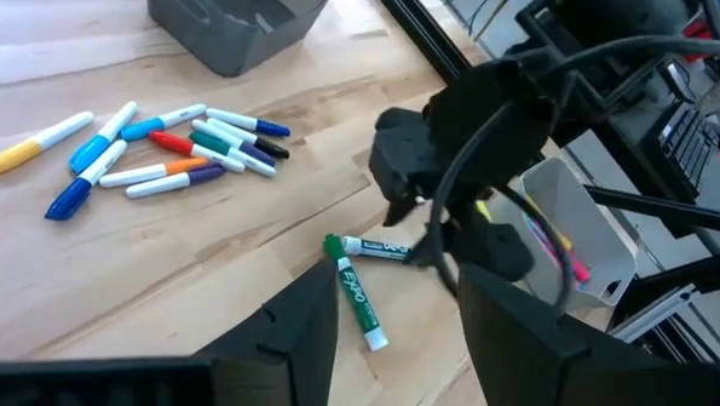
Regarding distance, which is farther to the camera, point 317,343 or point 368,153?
point 368,153

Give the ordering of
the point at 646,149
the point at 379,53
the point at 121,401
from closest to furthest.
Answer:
the point at 121,401 < the point at 379,53 < the point at 646,149

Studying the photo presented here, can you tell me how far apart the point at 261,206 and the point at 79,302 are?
0.544ft

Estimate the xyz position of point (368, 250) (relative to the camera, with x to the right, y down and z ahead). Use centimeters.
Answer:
(0.9, 5.0, 41.1)

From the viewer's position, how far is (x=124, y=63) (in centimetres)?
39.0

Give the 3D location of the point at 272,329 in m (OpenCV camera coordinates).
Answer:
(-0.015, 0.022, 0.067)

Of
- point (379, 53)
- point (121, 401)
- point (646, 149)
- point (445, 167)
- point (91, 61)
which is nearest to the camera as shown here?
point (121, 401)

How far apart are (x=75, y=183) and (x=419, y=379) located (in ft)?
1.139

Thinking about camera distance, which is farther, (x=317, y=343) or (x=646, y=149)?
(x=646, y=149)

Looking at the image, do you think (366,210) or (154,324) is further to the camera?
(366,210)

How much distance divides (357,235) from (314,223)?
0.051 meters

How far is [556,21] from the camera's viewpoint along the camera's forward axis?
241 millimetres

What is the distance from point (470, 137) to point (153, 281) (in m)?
0.264

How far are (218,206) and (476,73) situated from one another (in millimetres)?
260

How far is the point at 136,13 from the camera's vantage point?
426 millimetres

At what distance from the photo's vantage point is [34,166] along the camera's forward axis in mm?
310

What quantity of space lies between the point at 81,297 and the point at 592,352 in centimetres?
33.2

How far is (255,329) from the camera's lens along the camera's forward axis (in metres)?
0.067

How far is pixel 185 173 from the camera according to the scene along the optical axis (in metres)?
0.356

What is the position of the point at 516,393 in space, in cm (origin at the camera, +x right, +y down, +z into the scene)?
(3.0, 3.6, 7.3)

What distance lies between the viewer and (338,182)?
1.480 feet

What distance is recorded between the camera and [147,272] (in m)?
0.313

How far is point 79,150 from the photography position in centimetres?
32.3
